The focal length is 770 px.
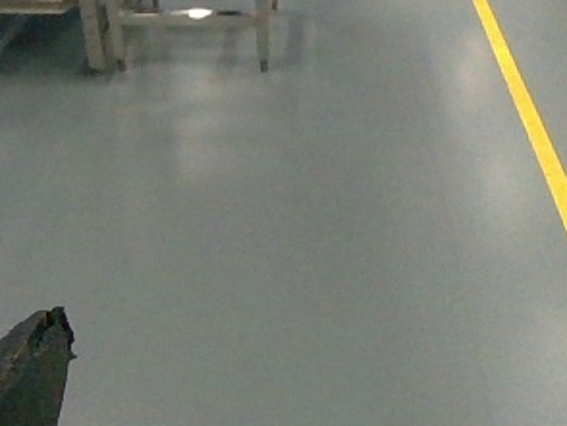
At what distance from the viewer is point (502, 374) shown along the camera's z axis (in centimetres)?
141.8

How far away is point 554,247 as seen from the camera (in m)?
1.72

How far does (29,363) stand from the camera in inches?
3.45

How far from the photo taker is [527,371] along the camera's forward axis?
4.678 feet

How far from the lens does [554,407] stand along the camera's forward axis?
1.36 meters

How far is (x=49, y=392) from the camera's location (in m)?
0.10
